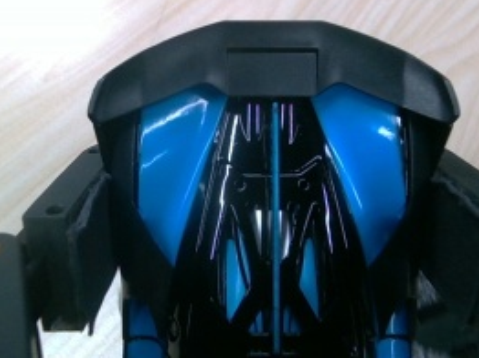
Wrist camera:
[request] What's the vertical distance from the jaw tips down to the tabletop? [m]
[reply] I'd estimate 0.087m.
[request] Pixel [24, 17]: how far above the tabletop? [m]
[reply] It's 0.000m up.
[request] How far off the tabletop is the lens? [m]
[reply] The camera is at 0.191m.
